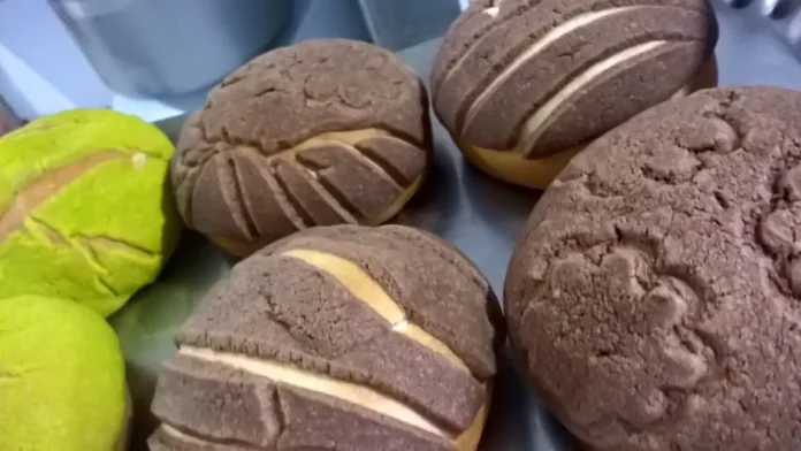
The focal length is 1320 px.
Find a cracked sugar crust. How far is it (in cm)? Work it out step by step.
Pixel: (303, 143)
Opposite edges: (176, 189), (427, 99)
Apparent span = √((427 − 176)² + (189 − 99)²) = 267 px
True span ≈ 9.5 cm
Depth = focal length × true span / apparent span = 1320 × 9.5 / 267 = 47.0 cm
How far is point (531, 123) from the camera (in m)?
0.45
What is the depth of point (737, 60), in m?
0.50
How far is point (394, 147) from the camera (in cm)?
47.2
